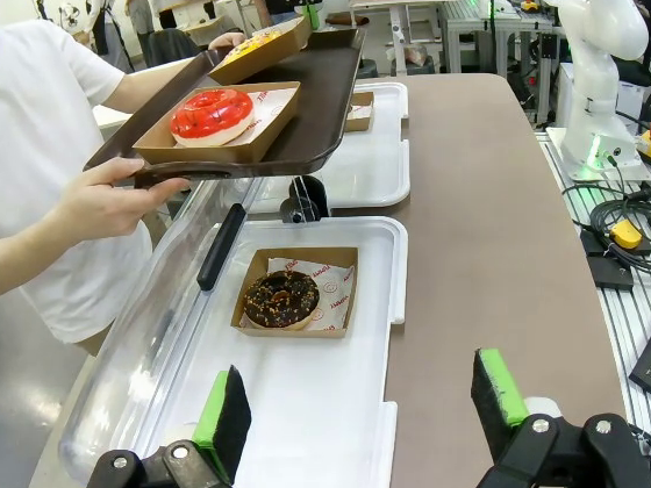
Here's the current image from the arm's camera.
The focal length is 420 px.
estimated depth of the spot at <144, 188> (millimetres): 427
d_depth(the spot at <408, 256>, the spot at <199, 371>) (millimetres): 85
the spot at <256, 458> distance from lens (millimetres): 388
depth margin the spot at <93, 260> over the spot at <30, 143> (millimetres): 135
sensor-to-spot at <342, 157> distance (millimetres): 754
